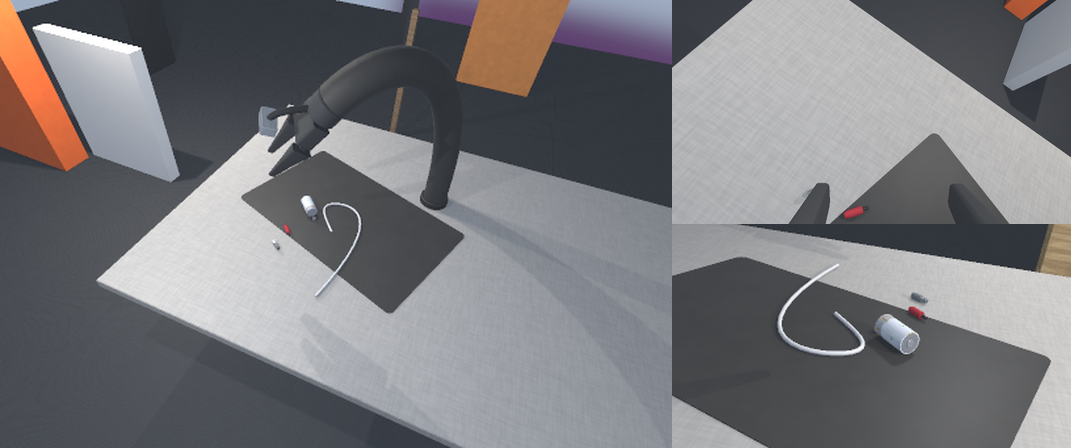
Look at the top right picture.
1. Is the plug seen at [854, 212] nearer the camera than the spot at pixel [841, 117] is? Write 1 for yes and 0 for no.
1
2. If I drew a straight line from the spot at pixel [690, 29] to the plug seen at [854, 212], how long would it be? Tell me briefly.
Estimated: 112.5 cm.
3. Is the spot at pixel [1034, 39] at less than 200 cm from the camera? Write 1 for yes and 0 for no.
1
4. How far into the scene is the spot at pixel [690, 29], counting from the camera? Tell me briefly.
I'd say 102.1 cm.
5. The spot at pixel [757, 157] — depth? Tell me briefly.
36.2 cm, roughly.
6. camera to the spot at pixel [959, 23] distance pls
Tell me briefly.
Maybe 150.3 cm.
